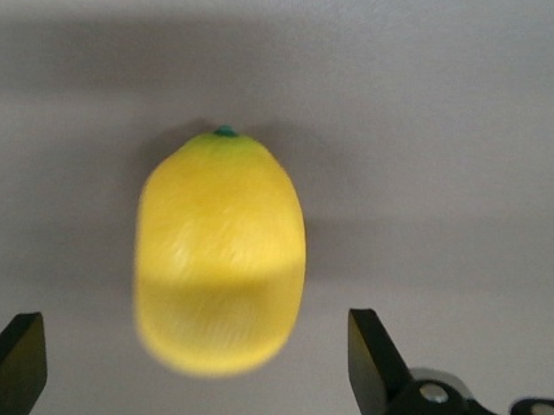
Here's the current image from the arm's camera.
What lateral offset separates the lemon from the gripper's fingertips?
0.8 centimetres right.
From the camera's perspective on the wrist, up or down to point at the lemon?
Up.
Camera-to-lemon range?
Roughly 15.5 centimetres.
